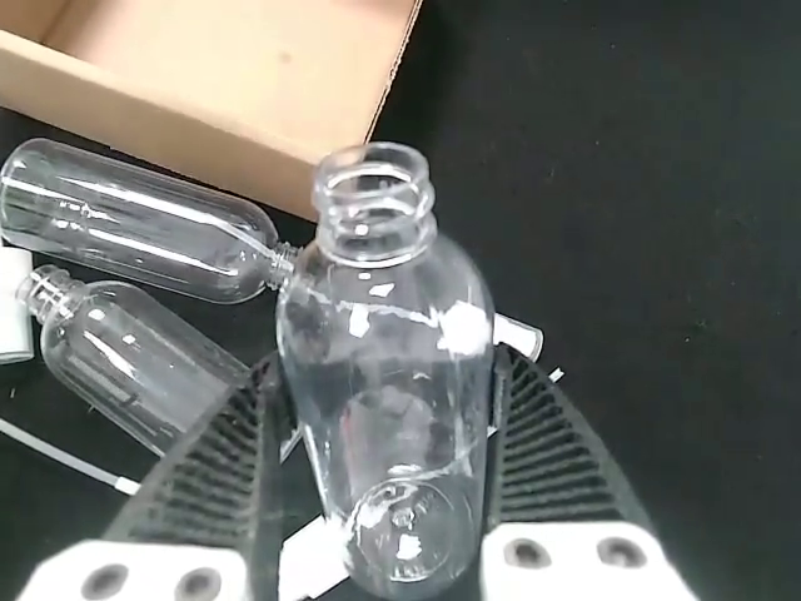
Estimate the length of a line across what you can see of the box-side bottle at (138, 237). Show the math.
Actual size ≈ 4.4 cm
Edges: (127, 278), (158, 172)
Size in pixels = √((158 − 127)² + (278 − 172)²) = 110 px
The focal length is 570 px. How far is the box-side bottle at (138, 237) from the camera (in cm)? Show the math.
Depth = focal length × actual size ÷ size in pixels = 570 × 4.4 ÷ 110 = 22.8 cm
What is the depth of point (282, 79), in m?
0.281
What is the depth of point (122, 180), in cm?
21.4
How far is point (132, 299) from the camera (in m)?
0.213
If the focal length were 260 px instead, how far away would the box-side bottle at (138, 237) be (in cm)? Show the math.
Depth = focal length × actual size ÷ size in pixels = 260 × 4.4 ÷ 110 = 10.4 cm
